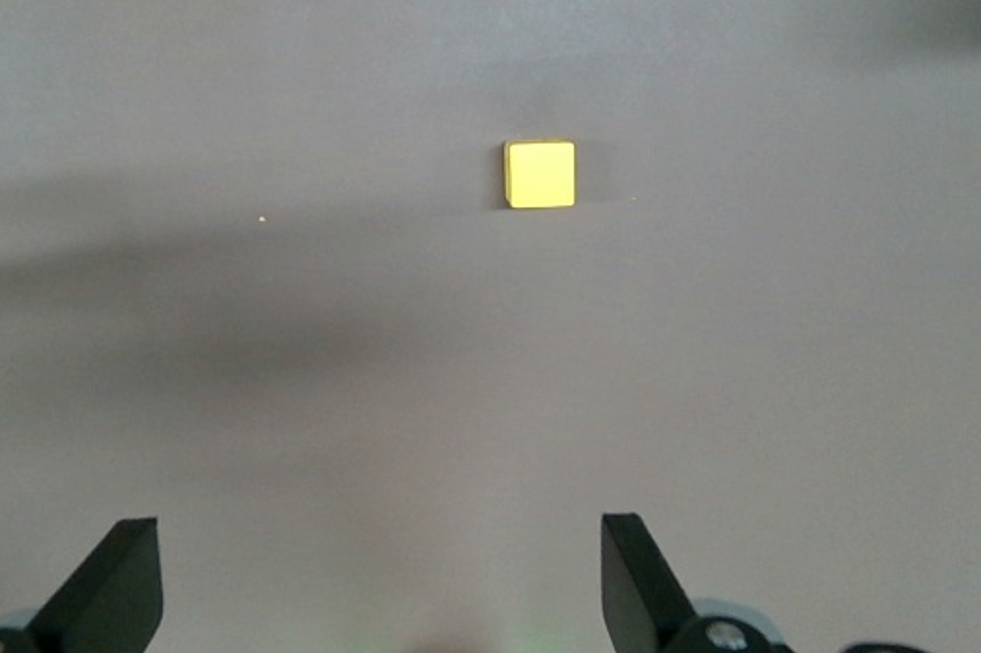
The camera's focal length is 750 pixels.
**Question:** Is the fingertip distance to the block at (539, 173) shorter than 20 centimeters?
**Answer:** Nope

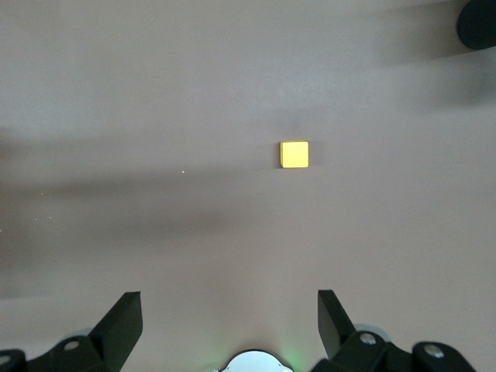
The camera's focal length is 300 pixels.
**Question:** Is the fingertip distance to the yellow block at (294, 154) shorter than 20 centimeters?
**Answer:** Nope

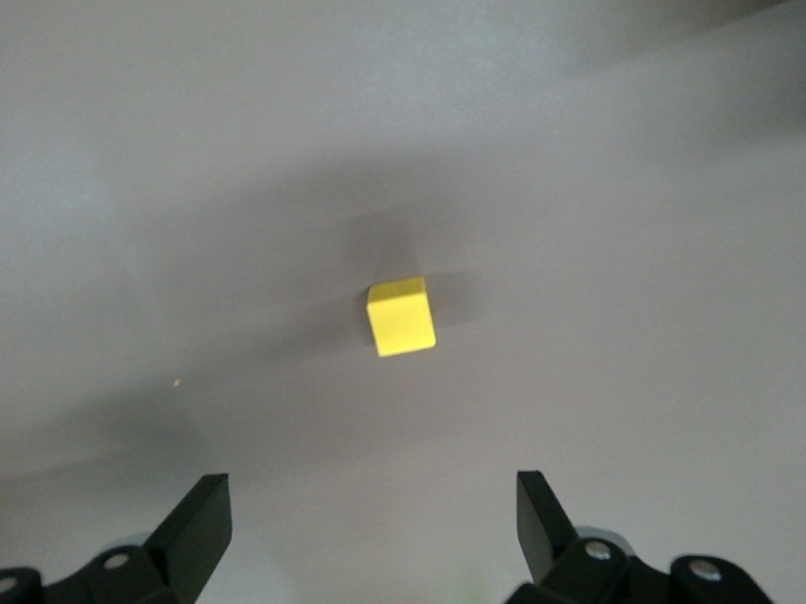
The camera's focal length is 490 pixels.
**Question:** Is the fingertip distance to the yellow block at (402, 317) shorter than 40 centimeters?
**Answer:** Yep

